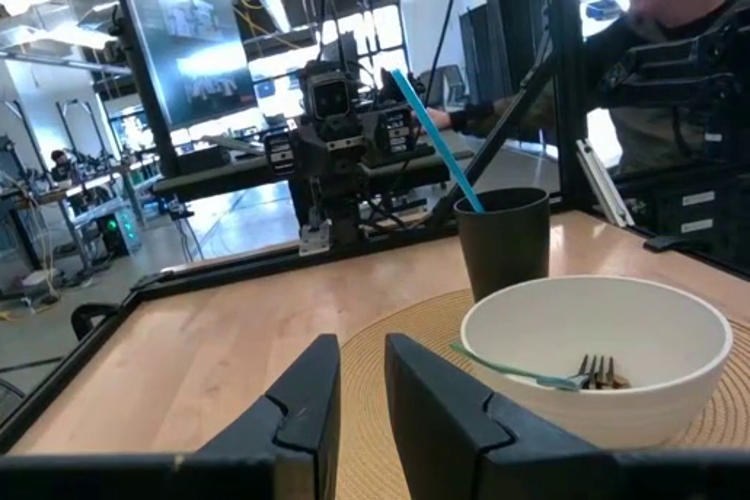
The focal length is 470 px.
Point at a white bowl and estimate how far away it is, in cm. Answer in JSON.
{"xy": [554, 319], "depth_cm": 37.0}
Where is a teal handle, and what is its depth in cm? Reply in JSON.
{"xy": [548, 381], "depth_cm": 26.7}
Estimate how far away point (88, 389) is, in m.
0.54
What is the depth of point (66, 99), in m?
4.98
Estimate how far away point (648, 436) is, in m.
0.25
